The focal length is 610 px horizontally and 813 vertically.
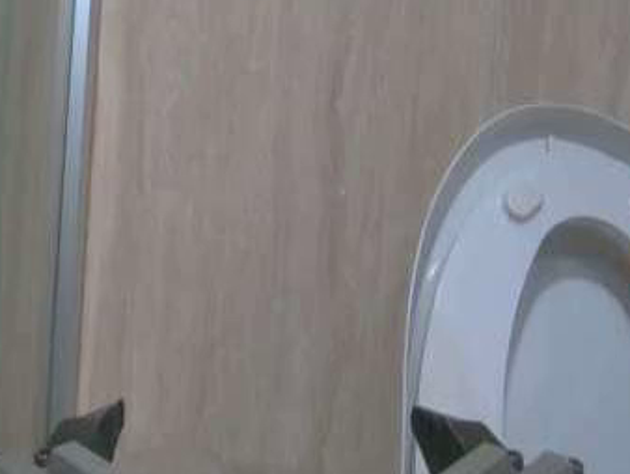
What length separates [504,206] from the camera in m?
0.630

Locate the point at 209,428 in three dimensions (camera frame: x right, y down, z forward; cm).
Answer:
(-15.2, 20.0, 83.3)

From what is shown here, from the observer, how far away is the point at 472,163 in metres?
0.654

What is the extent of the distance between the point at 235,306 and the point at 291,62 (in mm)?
279

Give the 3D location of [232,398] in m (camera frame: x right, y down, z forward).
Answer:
(-0.121, 0.169, 0.841)

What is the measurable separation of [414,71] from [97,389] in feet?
1.866

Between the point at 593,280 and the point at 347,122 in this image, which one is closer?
the point at 593,280

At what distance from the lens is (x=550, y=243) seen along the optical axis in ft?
2.081

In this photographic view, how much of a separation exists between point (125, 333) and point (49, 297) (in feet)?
0.362

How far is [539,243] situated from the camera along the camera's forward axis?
620 millimetres

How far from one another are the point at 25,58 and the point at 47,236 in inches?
7.30

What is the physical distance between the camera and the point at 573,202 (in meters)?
0.636

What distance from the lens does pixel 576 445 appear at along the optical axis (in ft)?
2.045

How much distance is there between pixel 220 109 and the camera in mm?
868

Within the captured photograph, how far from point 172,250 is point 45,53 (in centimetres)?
26.1

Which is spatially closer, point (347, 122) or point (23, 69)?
point (23, 69)

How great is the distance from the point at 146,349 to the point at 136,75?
29.8 centimetres

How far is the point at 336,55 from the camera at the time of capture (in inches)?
35.15

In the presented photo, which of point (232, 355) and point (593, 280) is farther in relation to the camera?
point (232, 355)

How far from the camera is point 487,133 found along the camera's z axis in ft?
2.162

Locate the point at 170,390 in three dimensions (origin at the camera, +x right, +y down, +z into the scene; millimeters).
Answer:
(-207, 161, 830)
